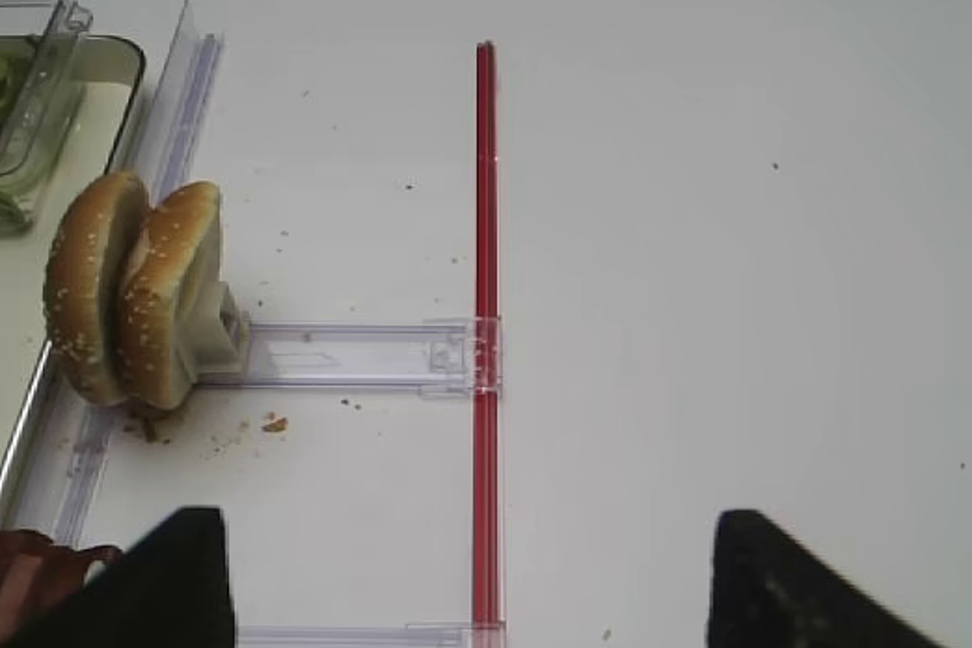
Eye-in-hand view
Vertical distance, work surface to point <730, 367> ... 0.0 centimetres
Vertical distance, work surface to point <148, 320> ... 7.4 centimetres
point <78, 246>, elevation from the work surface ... 9.4 centimetres
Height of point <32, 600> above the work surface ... 6.1 centimetres
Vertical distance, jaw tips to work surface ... 22.1 centimetres
